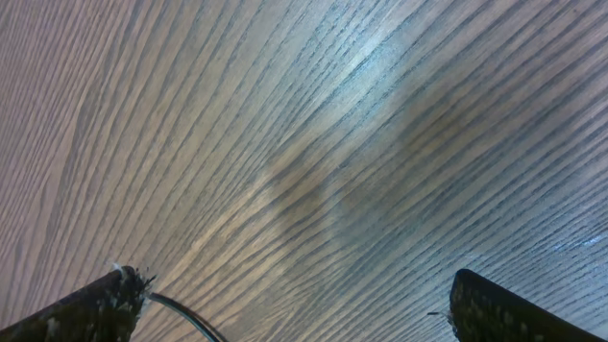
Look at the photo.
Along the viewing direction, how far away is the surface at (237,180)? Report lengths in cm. About 17.9 centimetres
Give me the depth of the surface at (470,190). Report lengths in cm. About 14.1 centimetres
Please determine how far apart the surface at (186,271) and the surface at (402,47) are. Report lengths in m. About 0.188 metres
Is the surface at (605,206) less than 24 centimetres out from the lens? Yes
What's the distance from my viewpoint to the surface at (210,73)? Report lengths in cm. About 16.9 centimetres
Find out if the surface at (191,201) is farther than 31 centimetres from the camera No
